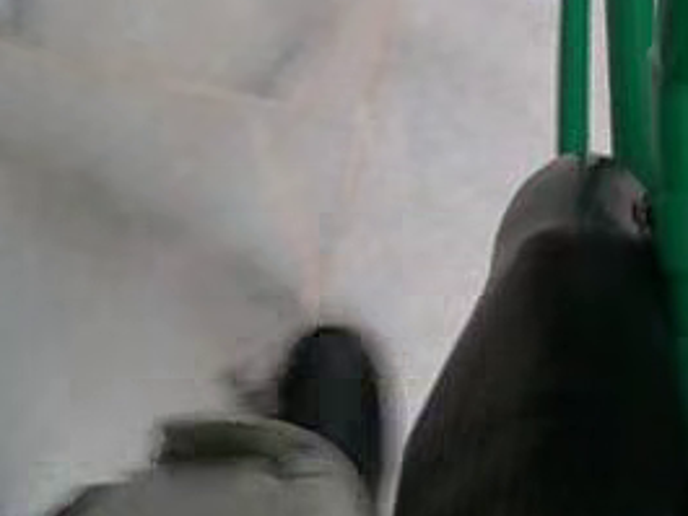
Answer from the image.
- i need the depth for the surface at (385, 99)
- About 25.6 inches.
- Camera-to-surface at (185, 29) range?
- About 25.6 inches.
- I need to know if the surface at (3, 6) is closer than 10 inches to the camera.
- Nope.
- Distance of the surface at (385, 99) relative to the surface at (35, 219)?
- About 8.8 inches.
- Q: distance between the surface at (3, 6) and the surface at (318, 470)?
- About 17.8 inches.
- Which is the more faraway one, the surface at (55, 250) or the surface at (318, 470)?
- The surface at (55, 250).
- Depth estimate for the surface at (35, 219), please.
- About 26.1 inches.
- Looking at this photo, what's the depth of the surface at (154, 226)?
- About 26.1 inches.
